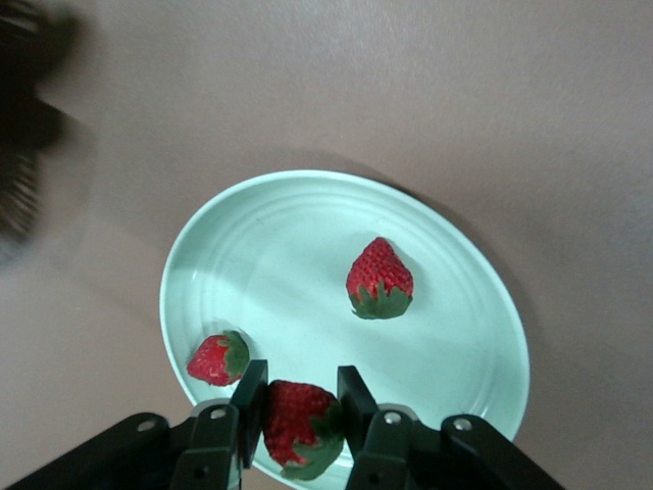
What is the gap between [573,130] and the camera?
0.530 ft

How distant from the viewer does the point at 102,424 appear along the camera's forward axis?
336mm

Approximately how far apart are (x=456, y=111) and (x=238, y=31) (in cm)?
11.1

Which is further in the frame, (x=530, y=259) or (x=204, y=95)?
(x=204, y=95)

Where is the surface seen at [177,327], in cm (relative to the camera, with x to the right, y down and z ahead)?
(-9.3, 4.7, 23.9)

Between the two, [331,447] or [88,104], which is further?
[88,104]

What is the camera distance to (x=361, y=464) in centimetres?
8.9

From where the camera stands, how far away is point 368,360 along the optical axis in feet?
0.739

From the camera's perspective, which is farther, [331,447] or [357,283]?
[357,283]

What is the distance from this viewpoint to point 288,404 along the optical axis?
0.140 m

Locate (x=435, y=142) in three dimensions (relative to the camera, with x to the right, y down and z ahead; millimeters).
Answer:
(48, -49, 179)

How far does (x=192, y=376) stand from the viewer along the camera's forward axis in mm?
242

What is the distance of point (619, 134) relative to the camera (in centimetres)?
15.7

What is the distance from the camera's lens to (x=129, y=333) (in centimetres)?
28.7

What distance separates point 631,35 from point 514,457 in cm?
15.5

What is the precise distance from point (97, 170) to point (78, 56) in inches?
2.54

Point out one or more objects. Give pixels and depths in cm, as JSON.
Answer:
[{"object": "plate", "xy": [459, 338], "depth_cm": 20.2}]

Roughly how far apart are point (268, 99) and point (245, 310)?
123 mm
